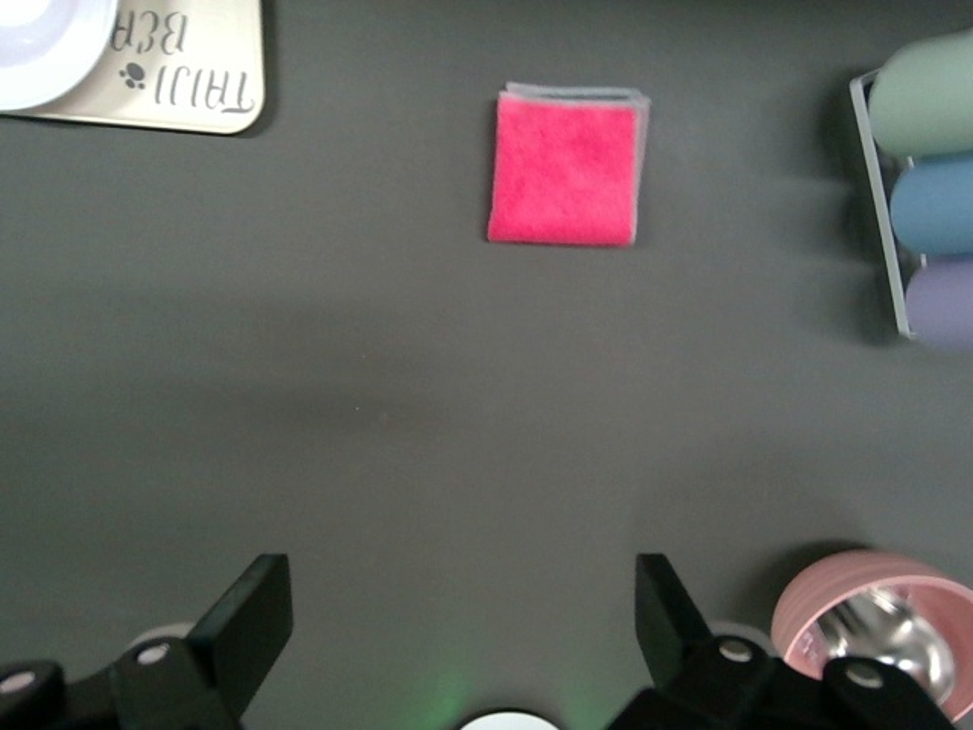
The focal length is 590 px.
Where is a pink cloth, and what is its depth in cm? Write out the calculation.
Pixel: (569, 143)
Opposite edges: (562, 243), (574, 88)
Apparent size = √((574 − 562)² + (243 − 88)²) = 155 px
Physical size ≈ 12.0 cm
Depth = focal length × physical size ÷ apparent size = 590 × 12.0 ÷ 155 = 45.7 cm
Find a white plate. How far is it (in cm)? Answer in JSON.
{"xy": [52, 38], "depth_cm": 45.7}
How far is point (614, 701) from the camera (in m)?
0.65
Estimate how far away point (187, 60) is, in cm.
45.9
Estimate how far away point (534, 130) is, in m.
0.46
